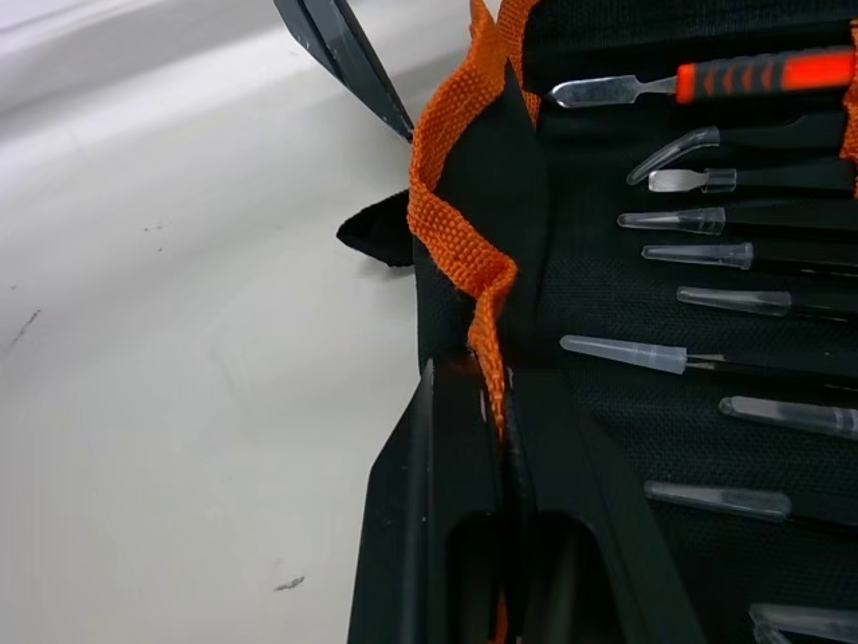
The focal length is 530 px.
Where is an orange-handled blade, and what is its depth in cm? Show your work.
Location: (784, 73)
Edge pixels: (763, 55), (767, 93)
Span in pixels = √((767 − 763)² + (93 − 55)²) = 38 px
Physical span ≈ 1.0 cm
Distance from the camera = focal length × physical span ÷ span in pixels = 530 × 1.0 ÷ 38 = 13.9 cm
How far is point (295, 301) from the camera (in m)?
0.144
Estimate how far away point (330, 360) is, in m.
0.131
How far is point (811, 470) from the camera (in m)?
0.093
